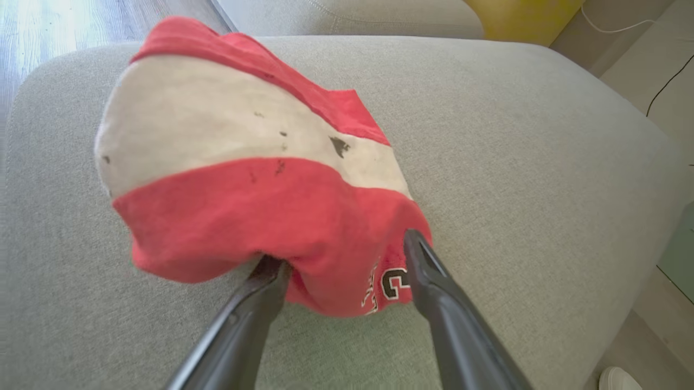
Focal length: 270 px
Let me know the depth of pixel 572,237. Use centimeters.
It's about 25.1 centimeters away.
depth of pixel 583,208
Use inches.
It's about 11.0 inches away.
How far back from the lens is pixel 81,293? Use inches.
About 6.1 inches.
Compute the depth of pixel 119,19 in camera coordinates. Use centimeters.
About 92.4 centimeters from the camera.
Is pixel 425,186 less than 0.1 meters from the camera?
No.
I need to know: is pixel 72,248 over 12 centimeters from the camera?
Yes.
